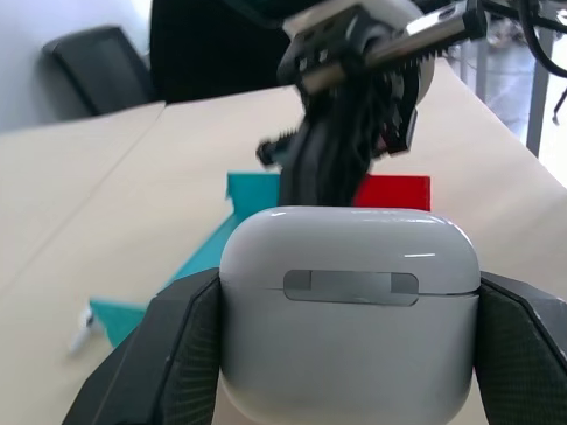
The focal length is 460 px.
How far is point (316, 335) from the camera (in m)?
0.088
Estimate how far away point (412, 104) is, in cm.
21.1
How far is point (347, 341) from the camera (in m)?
0.087
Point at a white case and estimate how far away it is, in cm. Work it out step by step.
Location: (350, 314)
Opposite edges: (224, 315), (475, 325)
Apparent size = √((475 − 224)² + (325 − 315)²) = 251 px
Physical size ≈ 4.9 cm
Distance = focal length × physical size ÷ apparent size = 460 × 4.9 ÷ 251 = 9.0 cm
